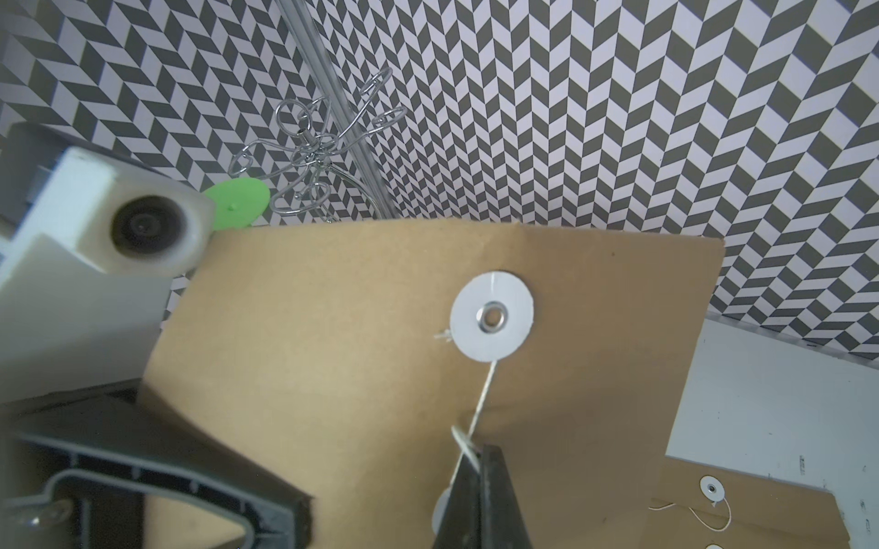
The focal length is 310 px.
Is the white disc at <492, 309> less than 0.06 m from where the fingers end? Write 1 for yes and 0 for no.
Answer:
1
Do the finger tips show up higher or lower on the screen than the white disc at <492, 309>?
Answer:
lower
